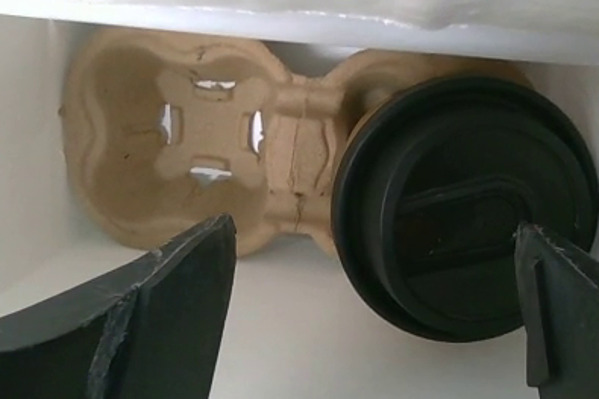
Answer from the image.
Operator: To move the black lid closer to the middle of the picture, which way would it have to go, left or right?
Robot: left
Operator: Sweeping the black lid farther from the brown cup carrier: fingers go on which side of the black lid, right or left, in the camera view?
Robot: left
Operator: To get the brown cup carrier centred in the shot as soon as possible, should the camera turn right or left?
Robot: left
